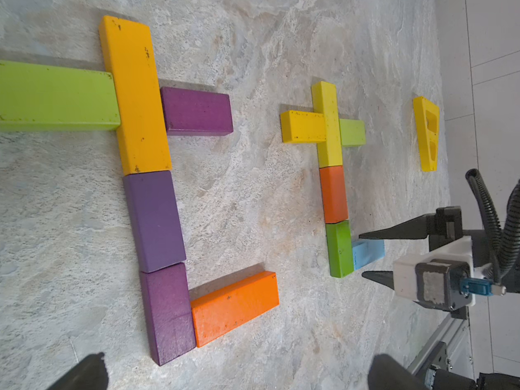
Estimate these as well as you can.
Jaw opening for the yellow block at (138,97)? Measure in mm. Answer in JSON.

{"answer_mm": 27}

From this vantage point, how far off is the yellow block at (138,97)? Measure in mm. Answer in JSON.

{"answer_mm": 175}

